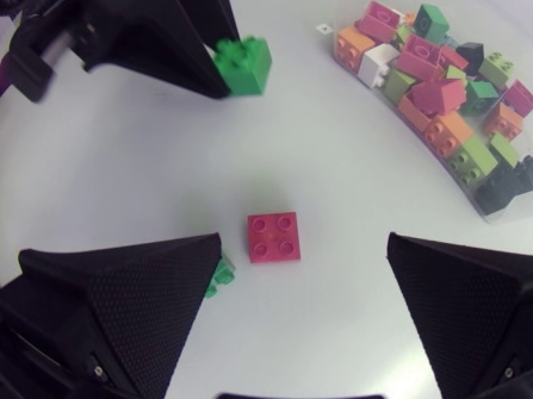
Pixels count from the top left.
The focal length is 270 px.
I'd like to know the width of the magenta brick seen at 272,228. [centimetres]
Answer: 3.1 cm
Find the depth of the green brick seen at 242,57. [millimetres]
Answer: 137 mm
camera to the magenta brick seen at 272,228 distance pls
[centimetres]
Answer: 16.9 cm
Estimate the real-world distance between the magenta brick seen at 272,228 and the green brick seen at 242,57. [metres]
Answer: 0.104 m
